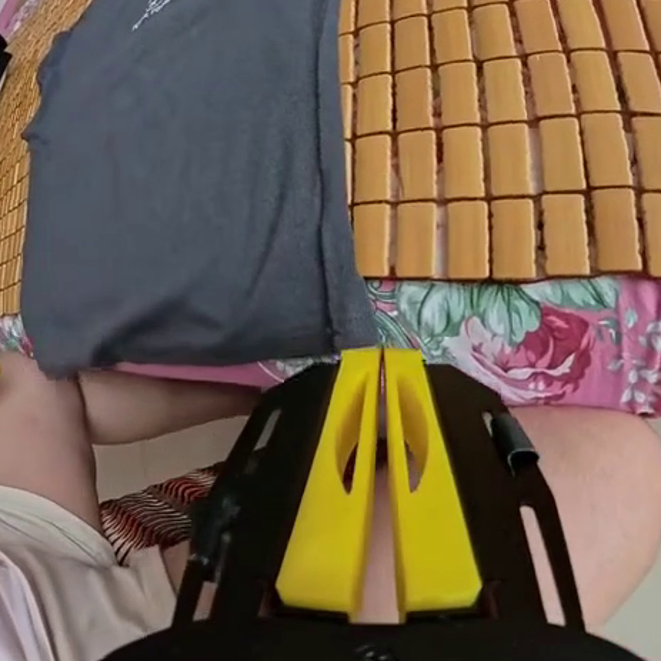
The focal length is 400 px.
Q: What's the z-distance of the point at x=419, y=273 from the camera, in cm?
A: Maybe 19.2 cm.
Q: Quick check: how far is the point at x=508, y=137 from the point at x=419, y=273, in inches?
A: The distance is about 3.2 in.
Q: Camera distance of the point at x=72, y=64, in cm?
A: It's about 43.5 cm away.
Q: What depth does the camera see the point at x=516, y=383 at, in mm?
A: The camera is 188 mm from the point at x=516, y=383.
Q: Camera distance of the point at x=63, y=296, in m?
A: Roughly 0.369 m from the viewpoint.
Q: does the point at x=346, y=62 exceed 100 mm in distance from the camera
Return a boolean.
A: True
